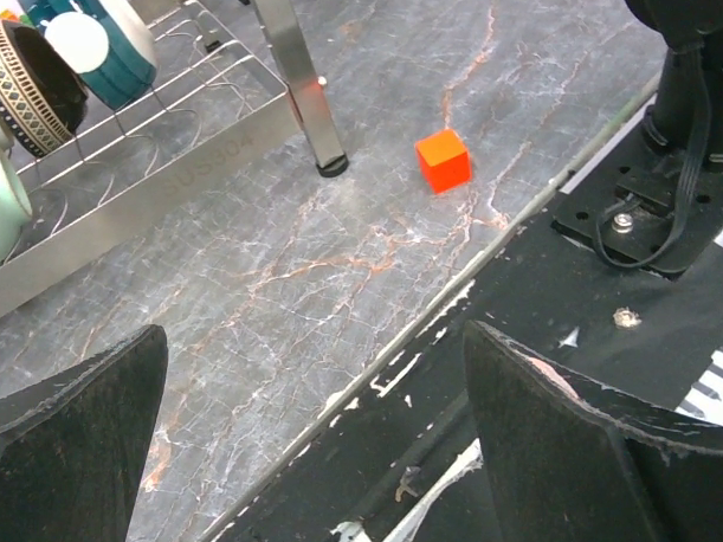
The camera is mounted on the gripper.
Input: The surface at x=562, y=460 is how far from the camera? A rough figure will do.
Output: 0.09 metres
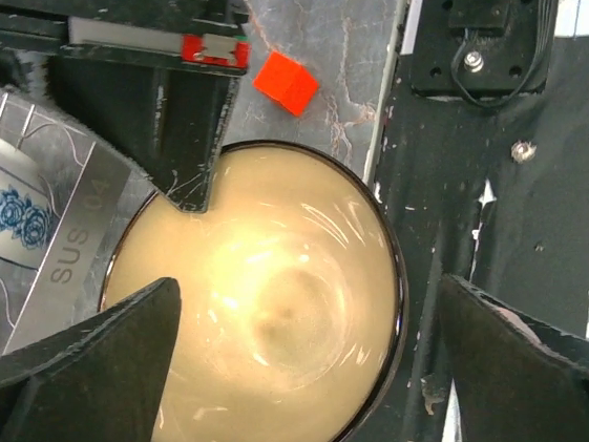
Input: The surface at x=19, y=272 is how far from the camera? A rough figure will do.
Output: 0.31 metres
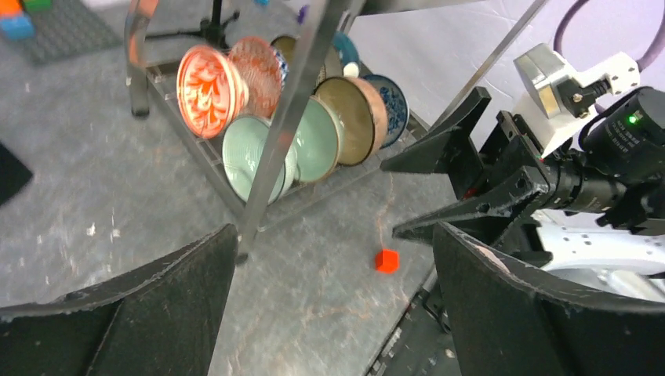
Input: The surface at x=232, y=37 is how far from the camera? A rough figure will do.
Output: 0.65 metres
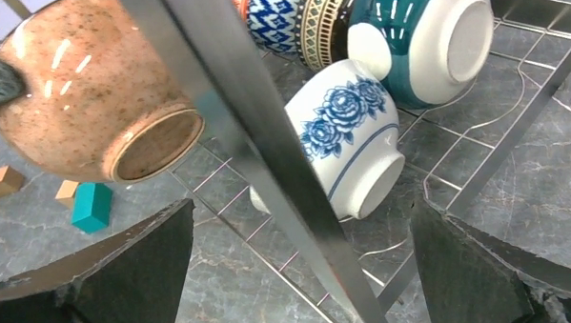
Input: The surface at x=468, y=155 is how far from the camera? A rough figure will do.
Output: 0.33 metres
